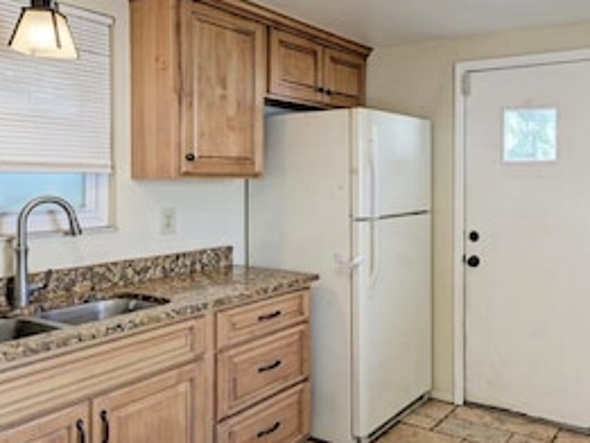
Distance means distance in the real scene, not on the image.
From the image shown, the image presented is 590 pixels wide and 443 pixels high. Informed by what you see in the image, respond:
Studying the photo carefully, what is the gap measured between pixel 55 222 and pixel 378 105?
192 centimetres

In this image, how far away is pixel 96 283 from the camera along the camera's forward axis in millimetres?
2694

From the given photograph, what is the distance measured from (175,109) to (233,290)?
0.80 m

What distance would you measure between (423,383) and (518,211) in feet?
3.80

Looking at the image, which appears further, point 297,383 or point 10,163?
point 297,383

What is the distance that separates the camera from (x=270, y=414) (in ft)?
8.99

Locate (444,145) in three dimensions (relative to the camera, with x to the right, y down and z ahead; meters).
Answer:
(0.90, -0.45, 3.34)

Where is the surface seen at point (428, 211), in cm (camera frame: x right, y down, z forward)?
(81, -7, 338)

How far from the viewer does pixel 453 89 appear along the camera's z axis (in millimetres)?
3279

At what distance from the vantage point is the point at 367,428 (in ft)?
9.86

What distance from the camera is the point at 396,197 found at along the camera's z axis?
3109 millimetres

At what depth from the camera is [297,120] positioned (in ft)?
10.2

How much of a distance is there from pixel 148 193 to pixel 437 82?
5.59ft

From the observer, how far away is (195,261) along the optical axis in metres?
3.09

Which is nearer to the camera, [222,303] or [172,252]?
[222,303]

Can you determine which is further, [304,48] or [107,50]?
[304,48]

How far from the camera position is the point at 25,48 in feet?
6.59

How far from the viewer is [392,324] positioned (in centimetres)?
314

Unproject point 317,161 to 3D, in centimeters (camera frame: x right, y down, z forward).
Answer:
(14, -32, 304)

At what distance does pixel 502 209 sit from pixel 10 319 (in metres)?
2.31

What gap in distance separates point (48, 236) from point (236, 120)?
2.93 ft
